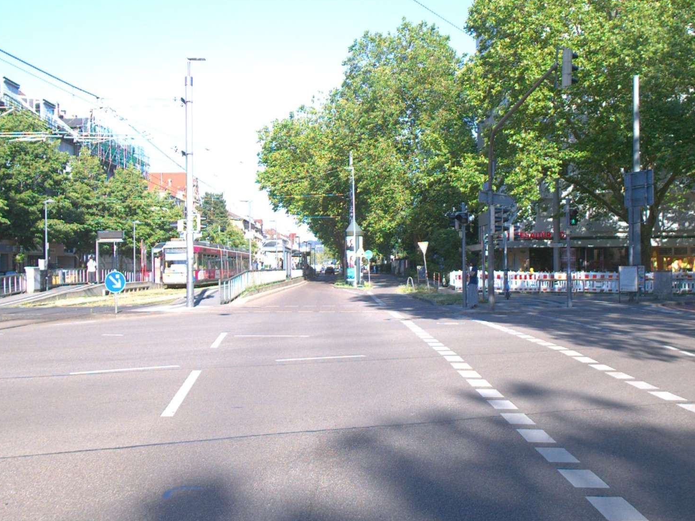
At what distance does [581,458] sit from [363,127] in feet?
202

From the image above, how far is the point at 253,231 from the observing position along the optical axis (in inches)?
1585

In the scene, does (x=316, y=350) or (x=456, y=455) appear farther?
(x=316, y=350)

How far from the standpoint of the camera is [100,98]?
27.2 metres

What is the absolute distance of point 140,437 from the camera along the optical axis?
6.53m

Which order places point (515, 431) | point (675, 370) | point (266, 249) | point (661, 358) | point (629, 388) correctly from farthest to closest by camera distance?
point (266, 249)
point (661, 358)
point (675, 370)
point (629, 388)
point (515, 431)

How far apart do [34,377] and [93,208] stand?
70.0 metres

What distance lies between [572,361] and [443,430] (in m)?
5.12

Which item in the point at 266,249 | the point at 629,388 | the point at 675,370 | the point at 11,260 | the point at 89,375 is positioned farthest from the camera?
the point at 11,260

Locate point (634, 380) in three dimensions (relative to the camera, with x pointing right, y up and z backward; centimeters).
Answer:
(366, -145, -982)

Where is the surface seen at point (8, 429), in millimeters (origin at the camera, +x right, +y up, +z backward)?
(-3008, -1432, -6785)

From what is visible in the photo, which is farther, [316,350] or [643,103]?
[643,103]

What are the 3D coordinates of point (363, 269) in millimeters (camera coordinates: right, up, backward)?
(1299, -675, -62953)

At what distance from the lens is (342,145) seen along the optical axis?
7156cm

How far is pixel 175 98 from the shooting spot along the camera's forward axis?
1072 inches

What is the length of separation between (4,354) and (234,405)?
631 cm

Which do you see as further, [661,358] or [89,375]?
[661,358]

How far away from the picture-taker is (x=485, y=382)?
9592 mm

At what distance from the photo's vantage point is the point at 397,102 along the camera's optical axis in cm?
6653

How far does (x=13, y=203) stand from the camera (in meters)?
58.2

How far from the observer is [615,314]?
21240 millimetres

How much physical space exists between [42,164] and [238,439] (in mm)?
58624

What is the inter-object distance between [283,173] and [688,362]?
2753 inches
